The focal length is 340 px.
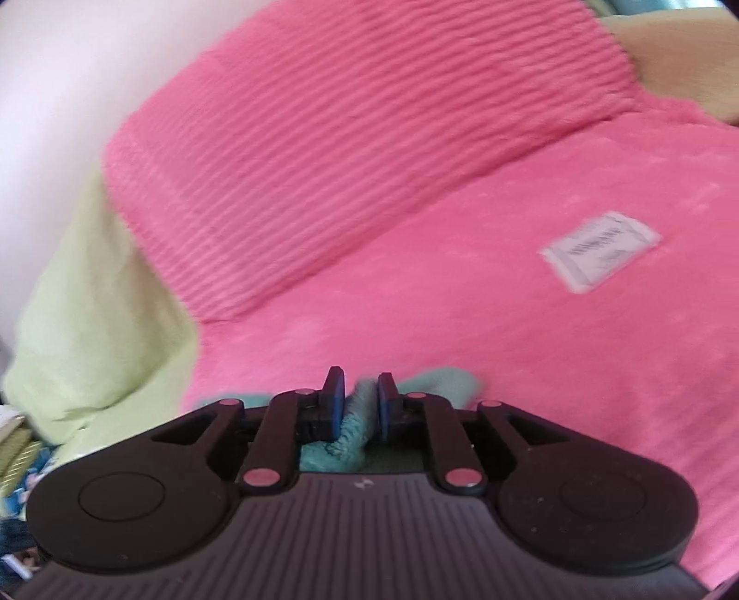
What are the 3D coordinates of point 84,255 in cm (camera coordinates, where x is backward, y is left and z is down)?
(-59.7, 62.0, -10.4)

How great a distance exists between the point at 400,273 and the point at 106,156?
0.62 meters

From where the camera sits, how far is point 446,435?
0.07 meters

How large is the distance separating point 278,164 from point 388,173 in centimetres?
16.0

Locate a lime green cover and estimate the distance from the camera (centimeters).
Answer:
(93, 323), 67.4 centimeters

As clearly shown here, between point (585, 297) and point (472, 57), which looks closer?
point (585, 297)

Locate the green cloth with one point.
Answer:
(358, 424)

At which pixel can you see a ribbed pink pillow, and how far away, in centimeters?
(369, 138), 44.6 centimeters

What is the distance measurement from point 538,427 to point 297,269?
507 mm

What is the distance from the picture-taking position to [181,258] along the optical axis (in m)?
0.56

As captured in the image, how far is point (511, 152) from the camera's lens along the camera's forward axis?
17.04 inches

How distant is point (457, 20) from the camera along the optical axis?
35.7 cm

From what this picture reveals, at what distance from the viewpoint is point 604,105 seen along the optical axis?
363mm

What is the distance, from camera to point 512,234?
0.33m

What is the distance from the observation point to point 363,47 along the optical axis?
39.1 cm

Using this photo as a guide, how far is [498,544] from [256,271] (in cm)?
55.7

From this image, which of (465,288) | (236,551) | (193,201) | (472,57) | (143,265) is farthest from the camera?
(143,265)

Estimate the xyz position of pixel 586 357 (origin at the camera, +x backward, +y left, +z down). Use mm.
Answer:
(-183, -143, 36)

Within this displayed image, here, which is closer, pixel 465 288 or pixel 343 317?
pixel 465 288

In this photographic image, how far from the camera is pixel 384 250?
0.48 meters

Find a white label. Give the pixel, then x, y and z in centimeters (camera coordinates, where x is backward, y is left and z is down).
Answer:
[600,251], at (-23.4, -19.7, -4.0)
